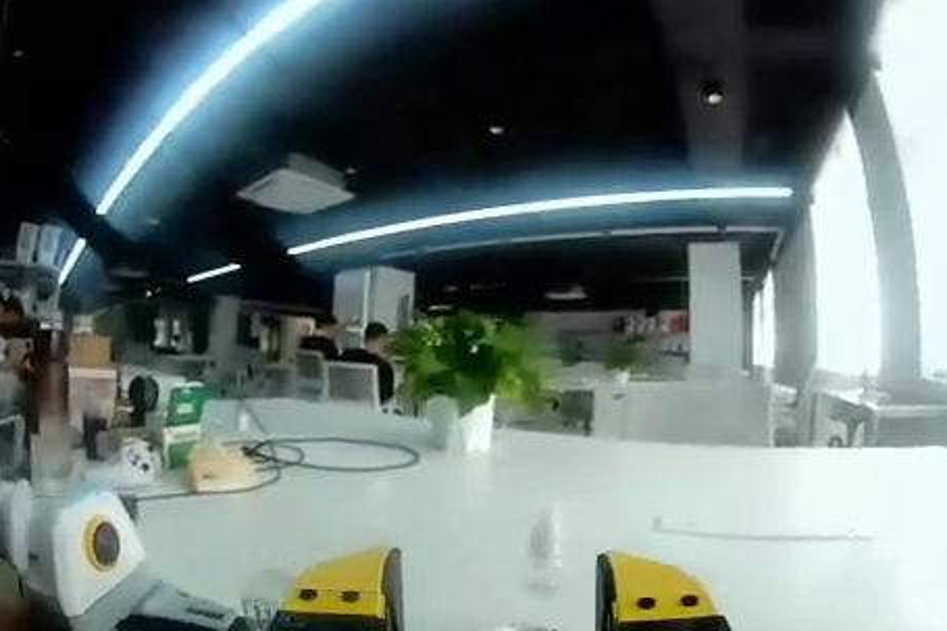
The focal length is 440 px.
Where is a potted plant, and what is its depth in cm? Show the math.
Position in the image: (465, 361)
Opposite edges: (406, 391), (540, 372)
Span in pixels = sqrt((540 - 406)**2 + (391 - 372)**2) = 135 px
Physical span ~ 29.5 cm
Depth = focal length * physical span / span in pixels = 440 * 29.5 / 135 = 96.1 cm
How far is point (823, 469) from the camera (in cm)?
73.6
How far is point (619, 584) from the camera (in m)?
0.085
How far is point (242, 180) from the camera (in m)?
3.369
